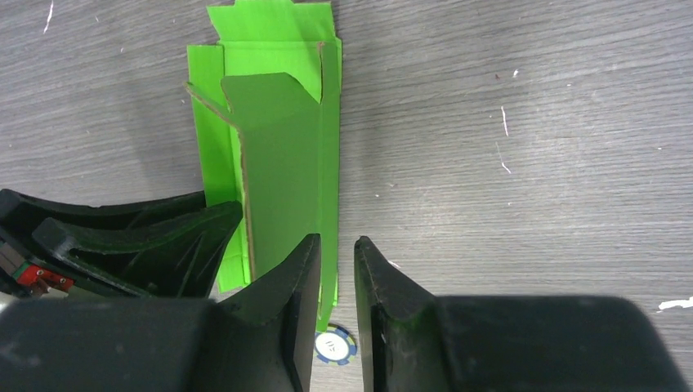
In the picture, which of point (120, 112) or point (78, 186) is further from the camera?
point (78, 186)

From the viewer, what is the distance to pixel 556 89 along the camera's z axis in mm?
180

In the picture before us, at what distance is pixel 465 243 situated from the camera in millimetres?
224

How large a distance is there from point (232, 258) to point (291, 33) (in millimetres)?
167

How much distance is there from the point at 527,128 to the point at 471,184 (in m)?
0.042

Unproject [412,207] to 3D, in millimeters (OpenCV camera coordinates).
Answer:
(44, 4, 225)

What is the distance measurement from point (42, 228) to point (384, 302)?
149 millimetres

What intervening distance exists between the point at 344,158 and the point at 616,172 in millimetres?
150

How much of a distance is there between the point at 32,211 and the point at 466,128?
0.726 feet

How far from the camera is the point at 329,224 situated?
230 mm

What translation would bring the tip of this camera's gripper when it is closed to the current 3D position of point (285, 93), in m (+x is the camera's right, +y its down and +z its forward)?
(-0.024, -0.069, 0.018)

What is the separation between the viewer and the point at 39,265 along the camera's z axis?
137 mm

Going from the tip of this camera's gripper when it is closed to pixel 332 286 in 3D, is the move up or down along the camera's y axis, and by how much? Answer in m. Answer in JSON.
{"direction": "down", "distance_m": 0.043}

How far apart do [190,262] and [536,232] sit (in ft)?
0.687

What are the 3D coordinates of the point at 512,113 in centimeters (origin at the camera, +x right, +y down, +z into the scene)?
(9.2, -4.7, 19.0)

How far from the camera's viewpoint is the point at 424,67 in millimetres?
193

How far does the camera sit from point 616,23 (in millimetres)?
164

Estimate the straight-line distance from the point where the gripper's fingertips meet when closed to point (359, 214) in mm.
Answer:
88

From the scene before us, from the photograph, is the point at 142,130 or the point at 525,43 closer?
the point at 525,43

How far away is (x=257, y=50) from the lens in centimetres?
21.3

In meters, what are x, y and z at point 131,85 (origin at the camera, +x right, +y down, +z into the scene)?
(-0.149, -0.081, 0.248)

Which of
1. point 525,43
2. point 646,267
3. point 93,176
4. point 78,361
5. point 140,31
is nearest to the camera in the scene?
point 78,361

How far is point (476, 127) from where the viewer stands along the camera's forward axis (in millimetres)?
197

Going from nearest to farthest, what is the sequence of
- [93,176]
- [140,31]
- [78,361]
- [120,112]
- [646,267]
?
[78,361] < [646,267] < [140,31] < [120,112] < [93,176]

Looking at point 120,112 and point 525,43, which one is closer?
point 525,43

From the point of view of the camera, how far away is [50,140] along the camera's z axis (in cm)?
28.8

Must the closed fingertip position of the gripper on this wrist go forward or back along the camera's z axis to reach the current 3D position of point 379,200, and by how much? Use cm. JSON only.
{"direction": "forward", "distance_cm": 8.0}
